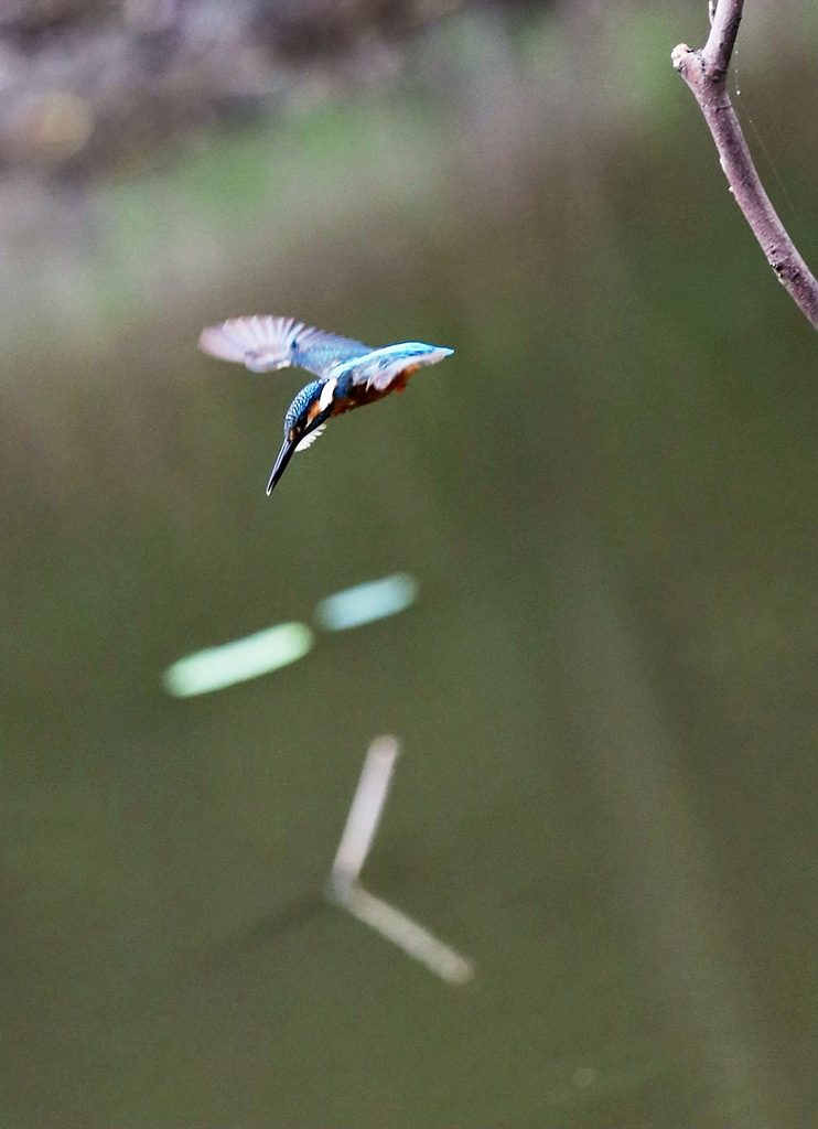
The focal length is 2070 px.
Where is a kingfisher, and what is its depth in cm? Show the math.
Position in the image: (321, 359)
Endpoints: (198, 345), (449, 355)
Size in pixels = sqrt((449 - 198)^2 + (355 - 345)^2) = 251 px
Physical size: about 15.0 cm
Depth = focal length * physical size / size in pixels = 2070 * 15.0 / 251 = 123.7 cm
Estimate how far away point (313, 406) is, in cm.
122.6
